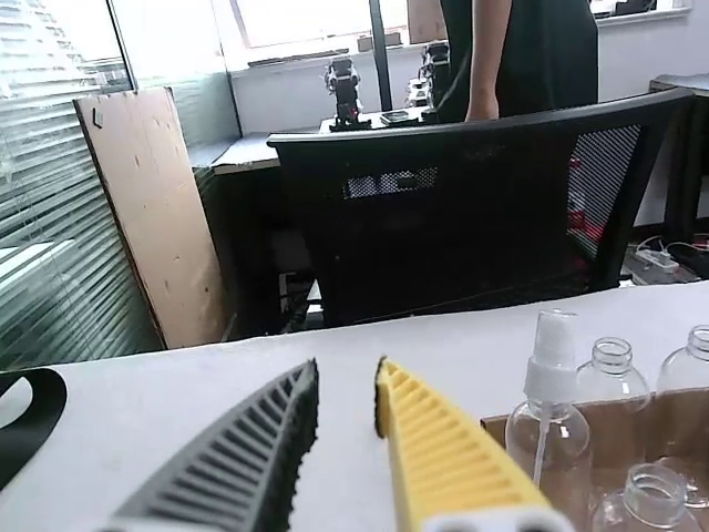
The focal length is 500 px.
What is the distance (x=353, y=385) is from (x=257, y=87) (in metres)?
2.060

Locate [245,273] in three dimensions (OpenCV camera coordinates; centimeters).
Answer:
(-39.0, 2.0, 176.4)

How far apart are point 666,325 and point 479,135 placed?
287mm

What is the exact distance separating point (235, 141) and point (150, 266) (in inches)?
42.52

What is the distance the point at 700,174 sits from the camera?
2.180m

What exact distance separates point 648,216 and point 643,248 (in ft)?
0.590

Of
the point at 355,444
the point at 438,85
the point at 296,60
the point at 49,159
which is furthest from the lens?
the point at 296,60

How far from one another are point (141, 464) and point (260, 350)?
162 millimetres

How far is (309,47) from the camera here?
224.4 cm

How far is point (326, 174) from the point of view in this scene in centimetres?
63.5

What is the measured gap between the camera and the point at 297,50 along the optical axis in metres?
2.254

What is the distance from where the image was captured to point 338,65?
48.27 inches

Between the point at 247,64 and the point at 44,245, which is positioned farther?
the point at 247,64

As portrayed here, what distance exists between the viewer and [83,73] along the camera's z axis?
104.8 cm

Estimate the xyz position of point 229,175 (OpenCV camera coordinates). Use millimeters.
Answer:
(-437, -320, 1739)

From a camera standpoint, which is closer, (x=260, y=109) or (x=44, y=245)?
(x=44, y=245)

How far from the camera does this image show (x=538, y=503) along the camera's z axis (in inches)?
3.28

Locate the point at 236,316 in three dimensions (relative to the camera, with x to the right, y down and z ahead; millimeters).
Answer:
(-387, 159, 1622)

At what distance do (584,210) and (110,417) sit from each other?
0.604 m

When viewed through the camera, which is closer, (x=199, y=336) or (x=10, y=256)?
(x=10, y=256)

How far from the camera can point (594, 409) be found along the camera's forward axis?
27.5 centimetres

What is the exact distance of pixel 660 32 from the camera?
2.130 m

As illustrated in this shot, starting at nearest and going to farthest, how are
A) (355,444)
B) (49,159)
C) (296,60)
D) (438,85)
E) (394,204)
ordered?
1. (355,444)
2. (394,204)
3. (49,159)
4. (438,85)
5. (296,60)
